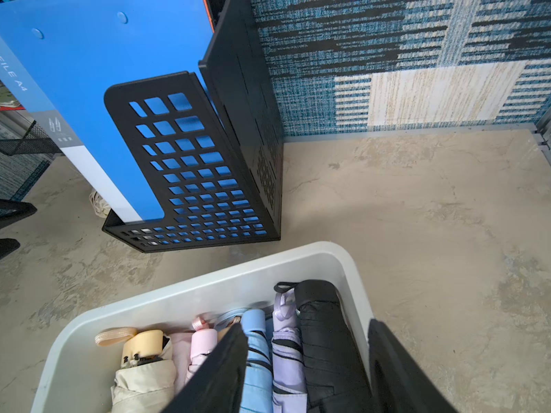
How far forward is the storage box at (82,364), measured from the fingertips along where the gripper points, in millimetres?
Approx. 71 millimetres
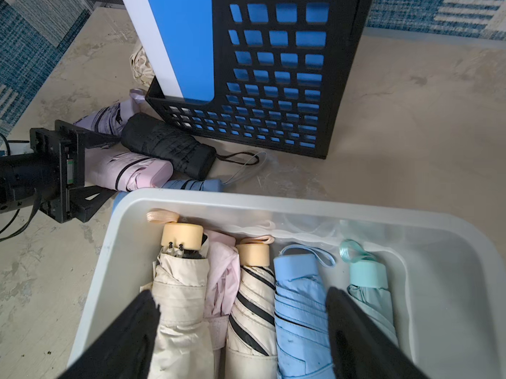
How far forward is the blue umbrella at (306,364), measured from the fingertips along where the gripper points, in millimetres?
Approx. 62 millimetres
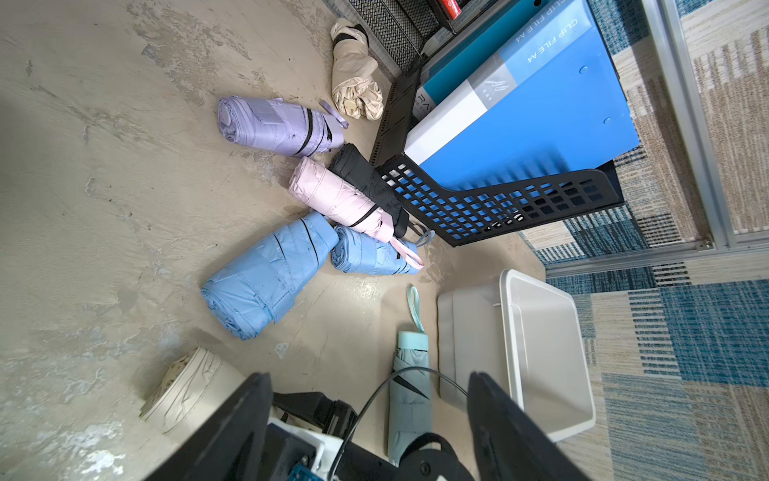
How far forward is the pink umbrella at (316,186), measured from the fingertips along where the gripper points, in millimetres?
Approx. 257 millimetres
